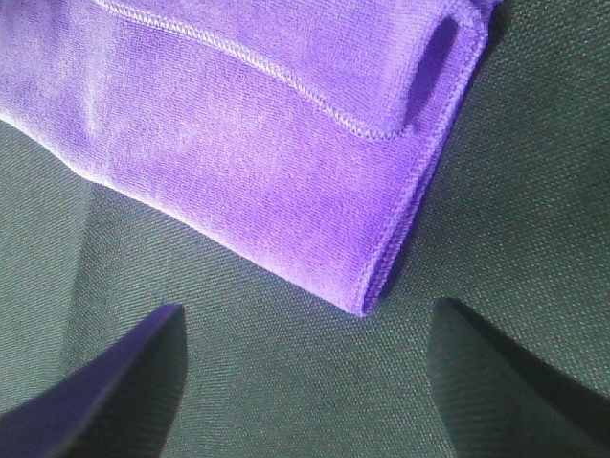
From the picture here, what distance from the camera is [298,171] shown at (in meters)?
0.207

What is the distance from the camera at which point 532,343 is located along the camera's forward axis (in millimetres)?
197

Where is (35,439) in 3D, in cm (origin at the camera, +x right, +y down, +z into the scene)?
(-3.6, 2.8, 6.6)

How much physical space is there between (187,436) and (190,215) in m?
0.149

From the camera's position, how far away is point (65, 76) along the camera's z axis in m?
0.249

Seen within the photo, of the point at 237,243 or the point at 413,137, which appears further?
the point at 237,243

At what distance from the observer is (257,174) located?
0.216 meters

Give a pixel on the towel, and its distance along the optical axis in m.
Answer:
(238, 143), 0.216 m

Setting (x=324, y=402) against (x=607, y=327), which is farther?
(x=324, y=402)

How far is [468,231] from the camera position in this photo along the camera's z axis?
0.642 ft

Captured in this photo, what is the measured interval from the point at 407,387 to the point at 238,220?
0.360 feet

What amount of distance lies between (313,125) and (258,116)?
1.06 inches

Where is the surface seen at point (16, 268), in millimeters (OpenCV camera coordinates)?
(-196, 27, 330)

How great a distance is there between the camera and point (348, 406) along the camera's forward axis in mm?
242

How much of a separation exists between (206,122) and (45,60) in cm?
10.6

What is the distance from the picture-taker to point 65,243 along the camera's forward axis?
0.985ft

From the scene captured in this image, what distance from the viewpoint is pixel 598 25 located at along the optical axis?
160mm

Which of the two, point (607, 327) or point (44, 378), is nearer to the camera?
point (607, 327)
